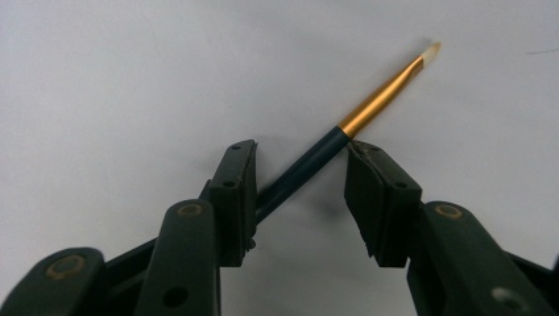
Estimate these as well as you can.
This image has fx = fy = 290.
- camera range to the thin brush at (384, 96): 10 centimeters.
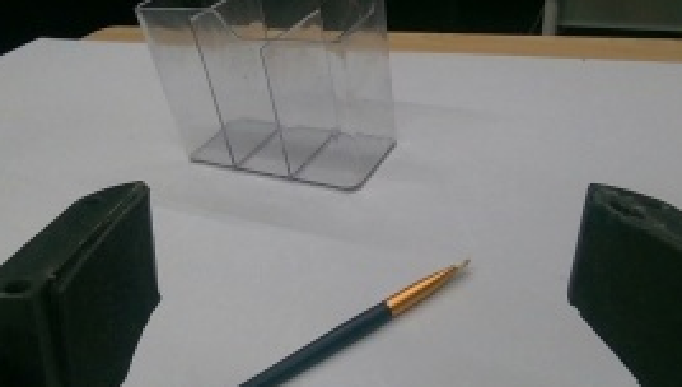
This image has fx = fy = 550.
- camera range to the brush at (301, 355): 21 centimeters.
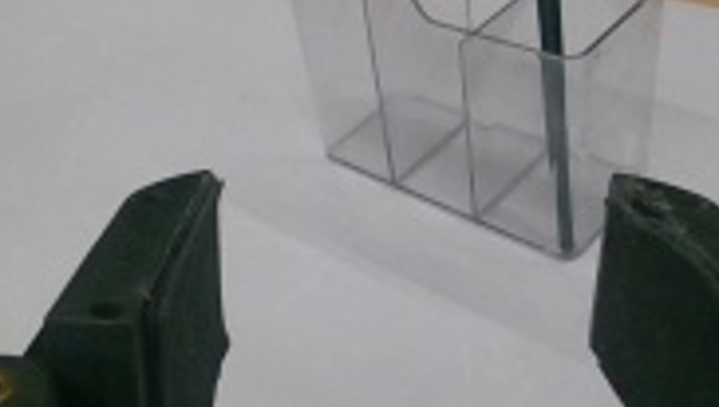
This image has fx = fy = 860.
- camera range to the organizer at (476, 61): 28 centimeters.
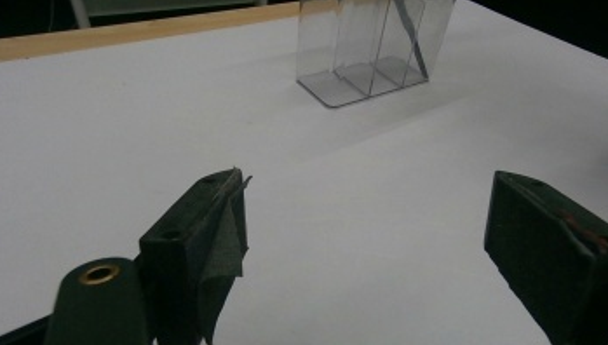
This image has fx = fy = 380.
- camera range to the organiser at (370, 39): 30 centimeters.
